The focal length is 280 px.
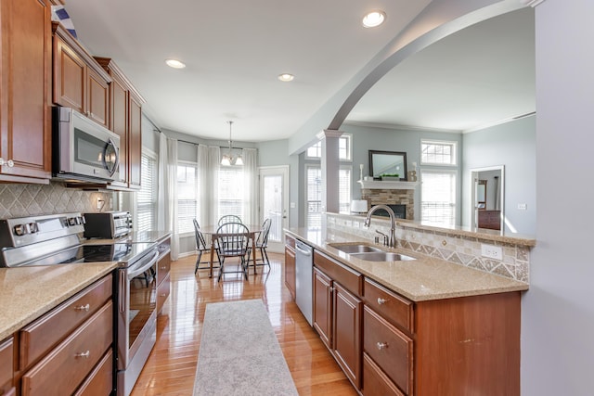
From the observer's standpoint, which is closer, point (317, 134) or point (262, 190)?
point (317, 134)

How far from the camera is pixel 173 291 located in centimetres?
375

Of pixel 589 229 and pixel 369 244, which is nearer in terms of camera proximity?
pixel 589 229

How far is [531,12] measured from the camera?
91.2 inches

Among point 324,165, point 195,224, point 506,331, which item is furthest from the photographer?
point 195,224

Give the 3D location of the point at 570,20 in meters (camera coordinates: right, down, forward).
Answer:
(1.21, -0.78, 1.22)

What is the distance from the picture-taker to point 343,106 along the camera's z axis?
3.29m

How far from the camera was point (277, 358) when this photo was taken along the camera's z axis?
7.32ft

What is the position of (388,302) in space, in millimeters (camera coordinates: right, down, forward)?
(467, 535, 1411)

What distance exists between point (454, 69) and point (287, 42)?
2.28 meters

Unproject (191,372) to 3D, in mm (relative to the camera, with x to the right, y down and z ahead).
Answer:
(-788, 1305, 2068)

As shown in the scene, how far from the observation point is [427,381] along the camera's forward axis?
1.23 meters

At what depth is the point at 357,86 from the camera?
9.61ft

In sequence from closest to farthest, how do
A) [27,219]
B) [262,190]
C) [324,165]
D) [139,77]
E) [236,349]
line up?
1. [27,219]
2. [236,349]
3. [139,77]
4. [324,165]
5. [262,190]

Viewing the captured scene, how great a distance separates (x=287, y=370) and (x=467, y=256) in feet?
4.96

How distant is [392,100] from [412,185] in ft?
7.72

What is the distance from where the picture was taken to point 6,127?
1.28 m

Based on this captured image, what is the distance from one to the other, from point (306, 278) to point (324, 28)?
2.25m

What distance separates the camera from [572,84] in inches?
47.8

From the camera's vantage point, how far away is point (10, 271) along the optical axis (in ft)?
4.84

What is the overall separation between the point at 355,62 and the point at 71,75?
7.65 feet

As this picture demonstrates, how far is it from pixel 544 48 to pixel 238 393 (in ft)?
8.51
